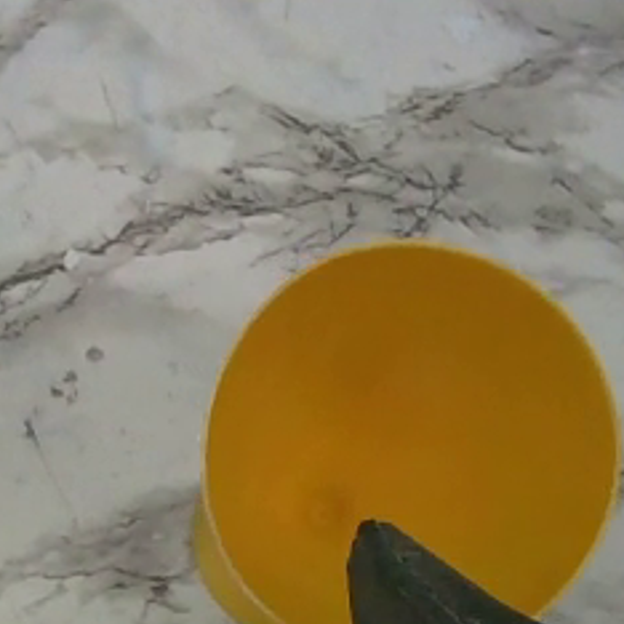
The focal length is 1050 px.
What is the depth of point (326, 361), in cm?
22.6
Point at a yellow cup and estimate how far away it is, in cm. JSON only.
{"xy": [414, 393], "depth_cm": 23.5}
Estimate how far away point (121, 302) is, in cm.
38.1
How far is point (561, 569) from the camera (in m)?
0.20
